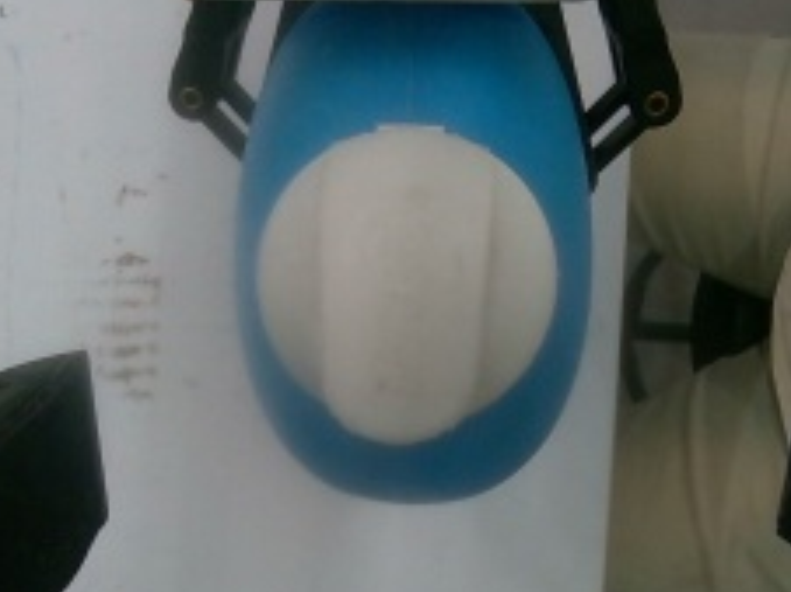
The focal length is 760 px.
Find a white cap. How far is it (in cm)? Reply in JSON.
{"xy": [407, 278], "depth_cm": 9.3}
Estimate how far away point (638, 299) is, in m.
0.861
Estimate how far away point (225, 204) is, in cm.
36.8
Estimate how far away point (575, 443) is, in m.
0.363
